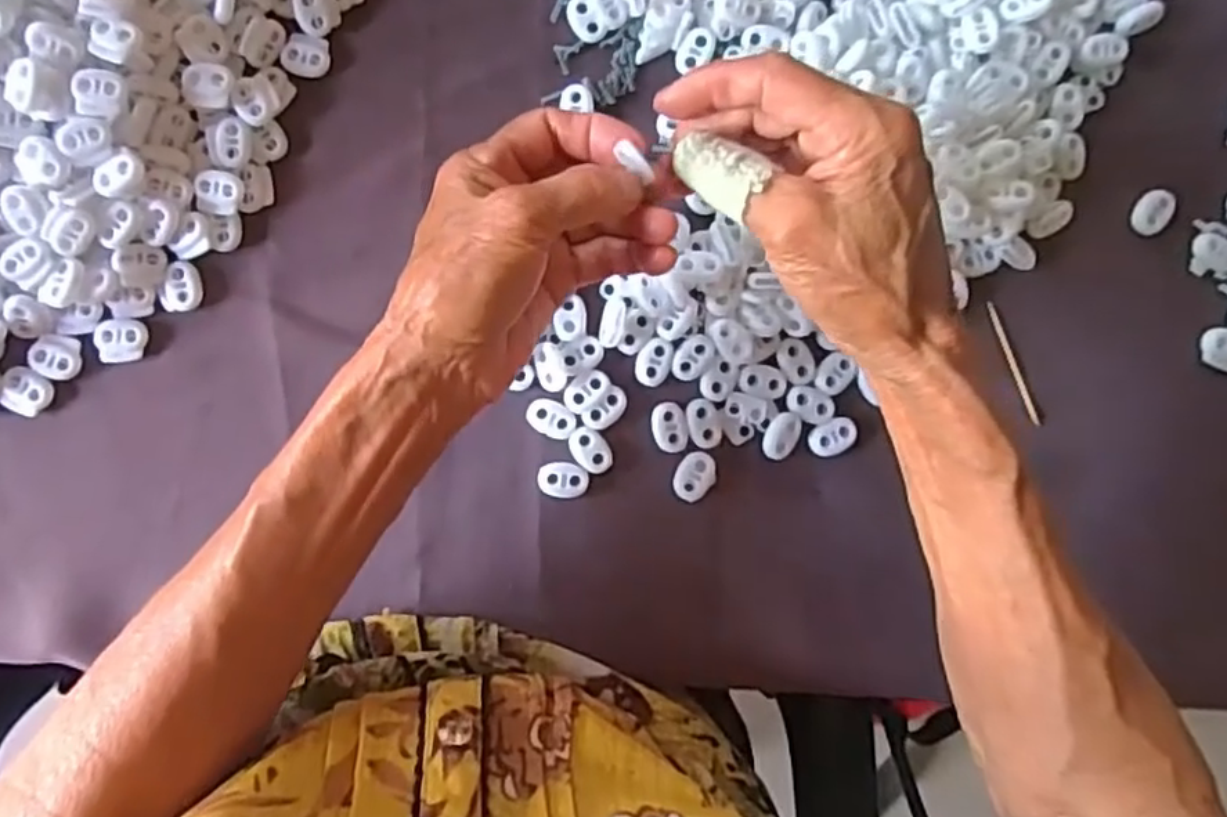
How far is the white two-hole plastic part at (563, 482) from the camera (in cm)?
37.7
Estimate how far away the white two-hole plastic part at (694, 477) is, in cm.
37.8
